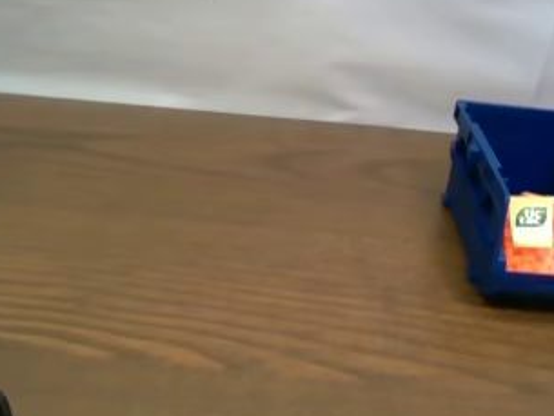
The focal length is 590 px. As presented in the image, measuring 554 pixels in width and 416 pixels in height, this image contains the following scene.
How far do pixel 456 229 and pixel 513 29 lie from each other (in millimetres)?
211

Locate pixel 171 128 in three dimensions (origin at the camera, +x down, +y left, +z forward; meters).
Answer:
(-0.078, 0.103, 0.582)

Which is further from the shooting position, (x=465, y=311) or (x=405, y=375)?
(x=465, y=311)

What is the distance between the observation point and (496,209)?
1.209 ft

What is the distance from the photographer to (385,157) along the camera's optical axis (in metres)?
0.558

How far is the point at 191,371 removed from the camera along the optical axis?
12.53 inches

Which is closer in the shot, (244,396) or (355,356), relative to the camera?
(244,396)

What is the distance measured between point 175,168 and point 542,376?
12.97 inches

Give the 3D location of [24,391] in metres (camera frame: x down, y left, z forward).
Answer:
(0.094, 0.129, 0.300)

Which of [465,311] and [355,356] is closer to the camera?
[355,356]

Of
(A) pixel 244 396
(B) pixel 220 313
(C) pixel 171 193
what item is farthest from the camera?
(C) pixel 171 193

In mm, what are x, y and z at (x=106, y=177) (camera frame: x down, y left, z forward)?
(-26, 142, 494)

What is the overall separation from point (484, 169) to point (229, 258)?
0.594 ft

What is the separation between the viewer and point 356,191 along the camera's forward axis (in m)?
0.499

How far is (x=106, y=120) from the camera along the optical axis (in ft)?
1.919

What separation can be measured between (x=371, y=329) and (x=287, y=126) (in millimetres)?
295

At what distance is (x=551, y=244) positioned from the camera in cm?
37.1

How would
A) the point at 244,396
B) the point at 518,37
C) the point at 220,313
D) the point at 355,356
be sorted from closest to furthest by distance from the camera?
the point at 244,396, the point at 355,356, the point at 220,313, the point at 518,37

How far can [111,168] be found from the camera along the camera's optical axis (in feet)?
1.663

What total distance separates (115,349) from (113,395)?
3.3 cm

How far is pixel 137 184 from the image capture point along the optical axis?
1.591ft

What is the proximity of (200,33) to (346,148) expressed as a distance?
0.582ft

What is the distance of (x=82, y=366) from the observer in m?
0.316
